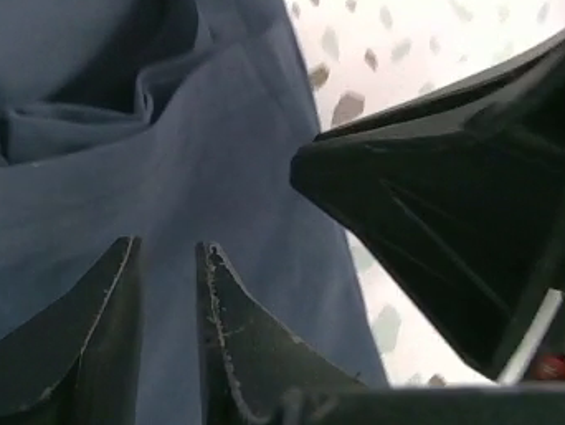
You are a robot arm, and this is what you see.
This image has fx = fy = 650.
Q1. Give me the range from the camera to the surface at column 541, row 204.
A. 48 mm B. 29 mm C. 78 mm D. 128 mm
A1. D

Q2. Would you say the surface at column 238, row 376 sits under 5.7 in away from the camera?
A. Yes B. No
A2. A

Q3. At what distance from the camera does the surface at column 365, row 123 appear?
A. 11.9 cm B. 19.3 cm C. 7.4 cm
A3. B

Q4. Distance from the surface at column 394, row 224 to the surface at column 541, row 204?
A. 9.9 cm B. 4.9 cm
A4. B

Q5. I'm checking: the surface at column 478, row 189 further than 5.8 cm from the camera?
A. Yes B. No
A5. A

